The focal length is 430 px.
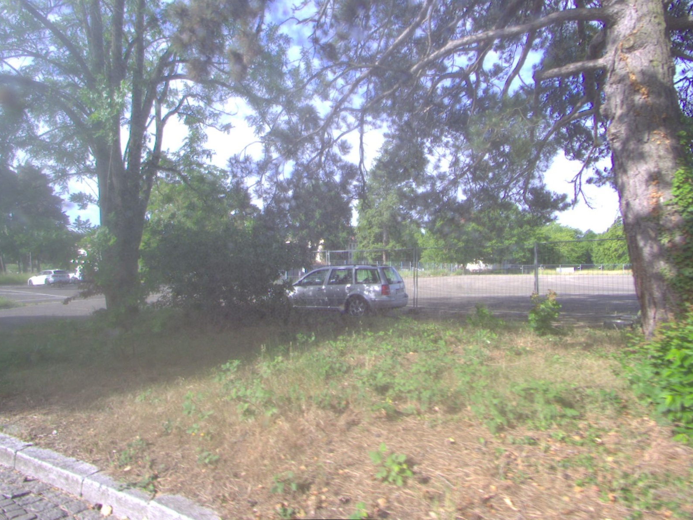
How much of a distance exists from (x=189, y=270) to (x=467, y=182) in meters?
8.57

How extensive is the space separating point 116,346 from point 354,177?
5782 millimetres

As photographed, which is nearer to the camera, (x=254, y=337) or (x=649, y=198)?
(x=649, y=198)

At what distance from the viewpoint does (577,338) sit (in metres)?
7.64

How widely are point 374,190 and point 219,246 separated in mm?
3390

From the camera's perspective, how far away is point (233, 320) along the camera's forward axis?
9408mm

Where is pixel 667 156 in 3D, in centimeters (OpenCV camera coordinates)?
(361, -112, 497)

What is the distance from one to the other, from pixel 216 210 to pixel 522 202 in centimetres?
838

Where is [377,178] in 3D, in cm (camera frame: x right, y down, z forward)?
(80, -204, 1117)

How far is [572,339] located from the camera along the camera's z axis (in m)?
7.44

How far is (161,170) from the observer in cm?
1030

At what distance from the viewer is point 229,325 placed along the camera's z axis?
896cm

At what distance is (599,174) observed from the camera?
520 inches

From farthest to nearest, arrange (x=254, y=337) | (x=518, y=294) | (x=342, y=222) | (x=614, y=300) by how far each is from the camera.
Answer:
1. (x=518, y=294)
2. (x=614, y=300)
3. (x=342, y=222)
4. (x=254, y=337)

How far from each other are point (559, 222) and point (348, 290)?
248 inches

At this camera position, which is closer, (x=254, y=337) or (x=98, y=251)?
(x=98, y=251)

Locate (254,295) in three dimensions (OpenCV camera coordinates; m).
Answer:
(-2.05, 0.76, 9.39)

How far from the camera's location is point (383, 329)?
307 inches

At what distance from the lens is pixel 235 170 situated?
8.07 meters

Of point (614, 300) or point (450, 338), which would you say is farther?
point (614, 300)

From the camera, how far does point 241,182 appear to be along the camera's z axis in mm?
8076

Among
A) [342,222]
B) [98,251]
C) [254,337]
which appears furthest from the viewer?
[342,222]

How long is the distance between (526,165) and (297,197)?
203 inches
